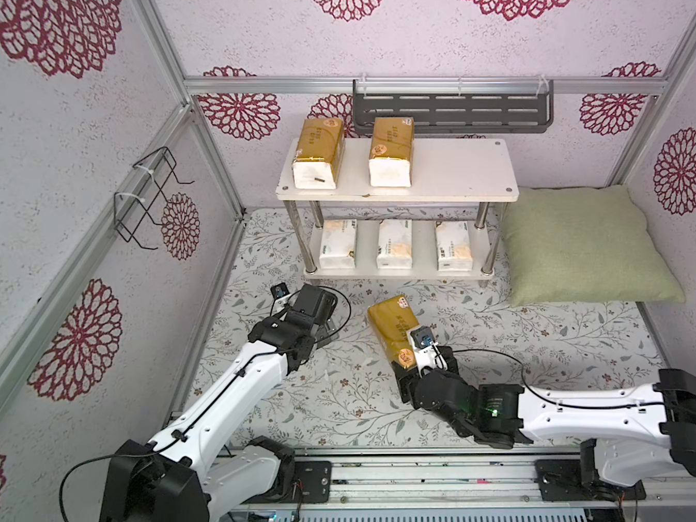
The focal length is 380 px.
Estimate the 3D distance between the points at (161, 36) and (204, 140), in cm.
26.5
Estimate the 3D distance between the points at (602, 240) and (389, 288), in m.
0.56
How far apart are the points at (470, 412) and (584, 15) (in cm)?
86.0
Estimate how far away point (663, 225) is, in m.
1.02
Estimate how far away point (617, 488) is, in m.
0.63
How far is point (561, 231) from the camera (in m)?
1.01
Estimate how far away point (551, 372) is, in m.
0.90
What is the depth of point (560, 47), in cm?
90.9
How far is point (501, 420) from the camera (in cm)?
54.4
